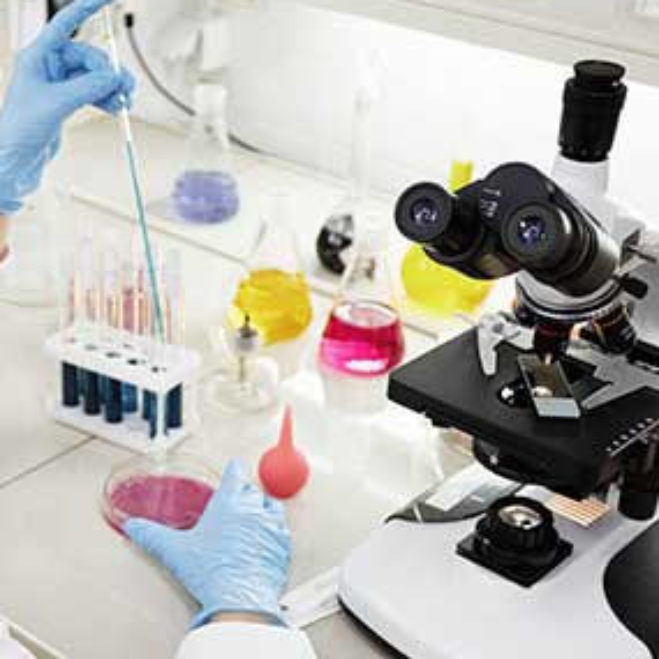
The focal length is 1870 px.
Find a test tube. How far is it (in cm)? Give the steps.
Location: (146, 338)
Opposite edges: (139, 250), (151, 438)
Size in the image = sqrt((151 - 139)^2 + (438 - 250)^2) = 188 px
True size ≈ 13.6 cm
Distance = focal length * true size / size in the image = 1870 * 13.6 / 188 = 135.3 cm
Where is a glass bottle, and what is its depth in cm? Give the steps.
Location: (359, 186)
Opposite edges: (331, 271), (375, 68)
Size in the image = sqrt((375 - 331)^2 + (271 - 68)^2) = 208 px
True size ≈ 17.5 cm
Distance = focal length * true size / size in the image = 1870 * 17.5 / 208 = 157.3 cm
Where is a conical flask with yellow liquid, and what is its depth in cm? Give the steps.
Location: (274, 280)
Opposite edges: (269, 345), (278, 193)
Size in the image = sqrt((278 - 269)^2 + (345 - 193)^2) = 152 px
True size ≈ 12.0 cm
Distance = focal length * true size / size in the image = 1870 * 12.0 / 152 = 147.6 cm
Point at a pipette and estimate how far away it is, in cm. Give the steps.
Location: (139, 195)
Opposite edges: (107, 10), (163, 449)
Size in the image = sqrt((163 - 107)^2 + (449 - 10)^2) = 443 px
True size ≈ 31.8 cm
Distance = focal length * true size / size in the image = 1870 * 31.8 / 443 = 134.2 cm
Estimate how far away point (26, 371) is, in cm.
142.7
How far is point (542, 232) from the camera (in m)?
1.024
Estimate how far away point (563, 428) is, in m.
1.093
